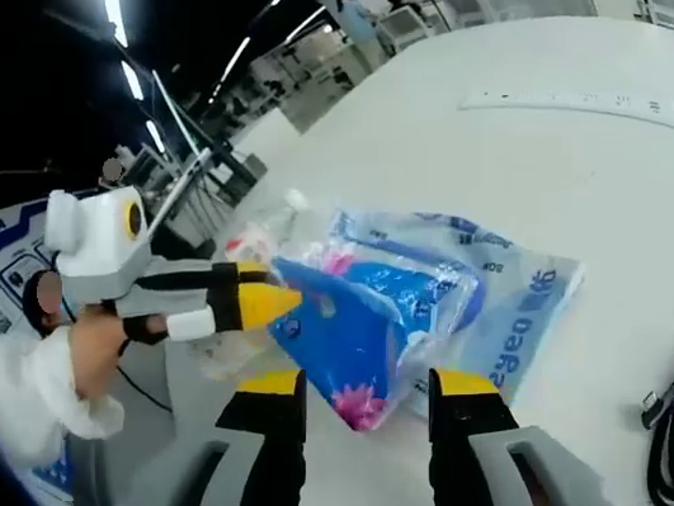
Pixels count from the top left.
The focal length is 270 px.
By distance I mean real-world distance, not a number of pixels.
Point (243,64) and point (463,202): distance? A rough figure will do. 546cm
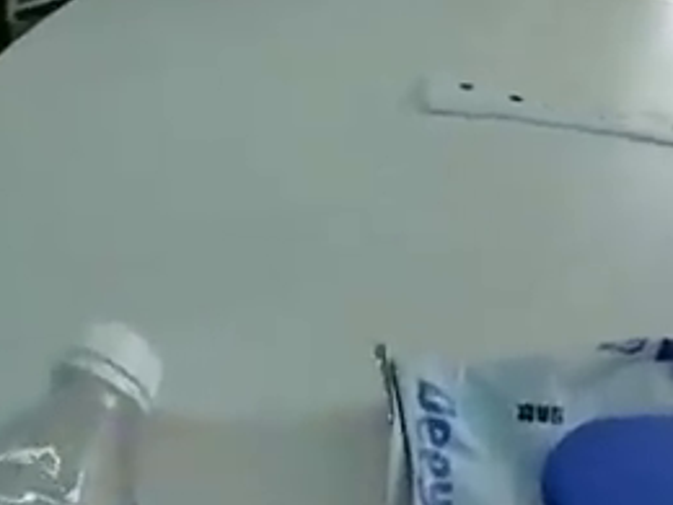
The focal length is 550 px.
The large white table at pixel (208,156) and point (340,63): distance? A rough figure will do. 14cm
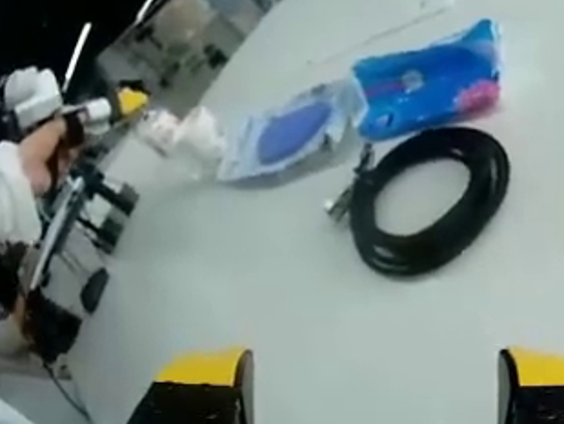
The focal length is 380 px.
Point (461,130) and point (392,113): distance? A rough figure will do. 8cm
